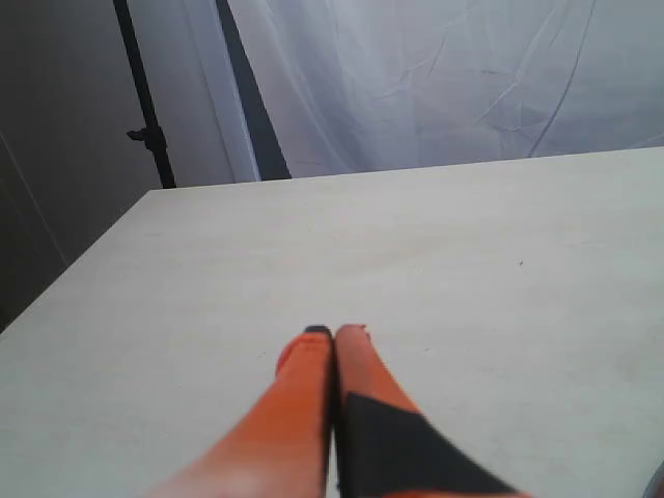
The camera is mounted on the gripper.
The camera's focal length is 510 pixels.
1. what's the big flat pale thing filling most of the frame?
It's a tabletop.
2. What's the additional depth of the dark stand pole at (142, 92) compared with pixel (472, 326) in centimeters? Leave out the unit.
35.1
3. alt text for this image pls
Orange and black gripper over a bare, pale tabletop
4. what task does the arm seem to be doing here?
Unclear, no object being handled in view
5. Which is more close to camera, pixel (554, 134) or pixel (574, 308)?
pixel (574, 308)
